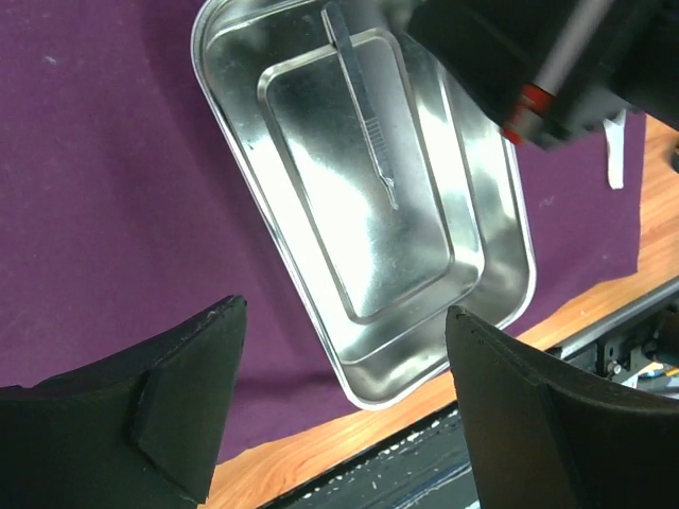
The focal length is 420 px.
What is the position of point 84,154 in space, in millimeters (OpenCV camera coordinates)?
(-125, -50, 196)

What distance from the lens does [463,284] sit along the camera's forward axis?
12.66 inches

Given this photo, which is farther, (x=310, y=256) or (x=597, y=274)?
(x=597, y=274)

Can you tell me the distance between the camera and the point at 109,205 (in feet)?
0.676

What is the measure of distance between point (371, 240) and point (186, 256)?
0.117 m

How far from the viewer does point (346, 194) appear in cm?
26.1

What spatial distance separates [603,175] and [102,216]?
382 mm

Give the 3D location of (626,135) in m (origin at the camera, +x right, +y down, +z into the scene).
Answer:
(0.246, -0.108, 0.359)

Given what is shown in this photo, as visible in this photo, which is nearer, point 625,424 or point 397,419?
point 625,424

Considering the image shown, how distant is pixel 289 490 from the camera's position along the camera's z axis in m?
0.310

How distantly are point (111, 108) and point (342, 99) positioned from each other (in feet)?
0.400

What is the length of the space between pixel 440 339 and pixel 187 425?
0.784ft

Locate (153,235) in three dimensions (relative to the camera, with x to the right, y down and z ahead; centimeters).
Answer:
(-10.2, -1.2, 21.8)

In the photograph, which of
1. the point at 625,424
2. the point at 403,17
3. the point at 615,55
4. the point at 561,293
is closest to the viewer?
the point at 625,424

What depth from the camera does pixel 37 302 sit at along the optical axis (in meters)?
0.204

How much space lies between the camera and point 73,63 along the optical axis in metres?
0.185

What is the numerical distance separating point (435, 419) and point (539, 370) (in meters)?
0.297

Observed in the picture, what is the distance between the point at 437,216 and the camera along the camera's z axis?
295 millimetres

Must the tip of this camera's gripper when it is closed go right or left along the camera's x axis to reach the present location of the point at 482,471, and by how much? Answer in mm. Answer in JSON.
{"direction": "right", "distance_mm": 36}

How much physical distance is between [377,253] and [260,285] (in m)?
0.081

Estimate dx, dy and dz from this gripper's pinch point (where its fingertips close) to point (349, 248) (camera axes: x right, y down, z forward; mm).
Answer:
(3, -25, 122)

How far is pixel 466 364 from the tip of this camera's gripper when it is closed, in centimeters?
4.7

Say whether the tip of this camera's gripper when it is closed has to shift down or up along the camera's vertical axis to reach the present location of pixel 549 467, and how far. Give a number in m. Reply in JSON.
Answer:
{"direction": "down", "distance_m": 0.018}

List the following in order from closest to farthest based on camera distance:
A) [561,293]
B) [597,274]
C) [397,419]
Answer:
[397,419] → [561,293] → [597,274]

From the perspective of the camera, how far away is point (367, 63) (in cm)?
24.5

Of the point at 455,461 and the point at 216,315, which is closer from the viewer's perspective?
the point at 216,315

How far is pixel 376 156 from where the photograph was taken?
10.35 inches
